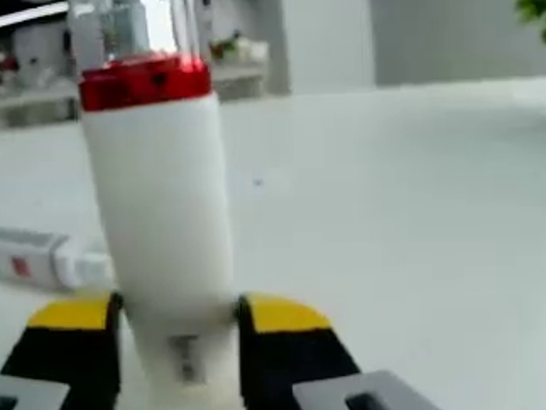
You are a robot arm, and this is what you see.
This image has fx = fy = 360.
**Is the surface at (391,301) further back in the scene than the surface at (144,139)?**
yep

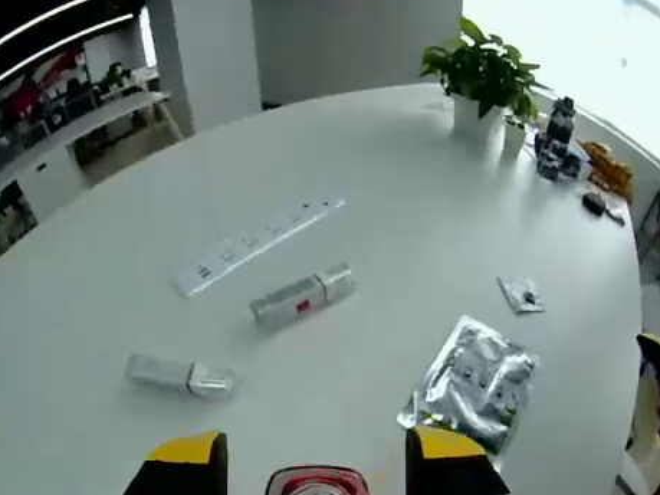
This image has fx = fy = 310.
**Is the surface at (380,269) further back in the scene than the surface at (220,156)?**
nope

